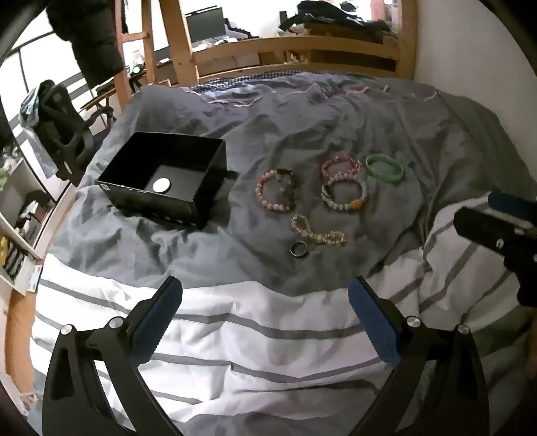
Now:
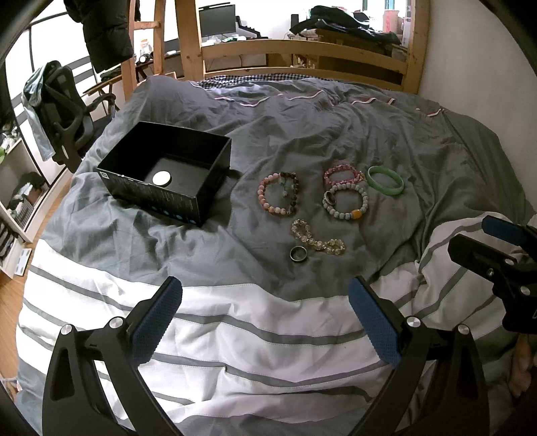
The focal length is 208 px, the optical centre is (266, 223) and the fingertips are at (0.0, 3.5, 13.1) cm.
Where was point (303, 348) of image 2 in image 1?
[307, 343]
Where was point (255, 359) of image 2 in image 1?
[259, 356]
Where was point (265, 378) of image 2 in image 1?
[270, 374]
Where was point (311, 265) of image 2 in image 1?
[313, 259]
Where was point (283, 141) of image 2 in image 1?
[278, 138]
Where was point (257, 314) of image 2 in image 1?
[258, 310]
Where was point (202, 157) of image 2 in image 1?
[198, 161]
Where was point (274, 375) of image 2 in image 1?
[278, 371]
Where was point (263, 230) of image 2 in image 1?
[262, 228]
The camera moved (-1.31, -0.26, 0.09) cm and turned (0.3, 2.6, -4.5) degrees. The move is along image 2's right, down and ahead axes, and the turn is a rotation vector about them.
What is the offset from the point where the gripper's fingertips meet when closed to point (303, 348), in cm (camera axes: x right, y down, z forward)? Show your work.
Same point in image 1: (307, 343)
Lens distortion: too large to triangulate
Depth by eye ≈ 16.5 cm
Right of the camera ≈ 3.4 cm
Down from the camera ≈ 11.7 cm
From the fingertips = (right, down, depth) - fingertips = (3.4, 11.7, 16.5) - (0.0, 3.5, 13.1) = (3.4, 8.2, 3.4) cm
Is that point where the fingertips would close? no
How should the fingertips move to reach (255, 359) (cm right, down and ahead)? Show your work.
Same point in image 1: (259, 356)
Lens distortion: too large to triangulate
Depth by eye ≈ 15.5 cm
Right of the camera ≈ -1.0 cm
Down from the camera ≈ 12.1 cm
From the fingertips = (right, down, depth) - fingertips = (-1.0, 12.1, 15.5) - (0.0, 3.5, 13.1) = (-1.0, 8.6, 2.4) cm
Is that point where the fingertips would close? no
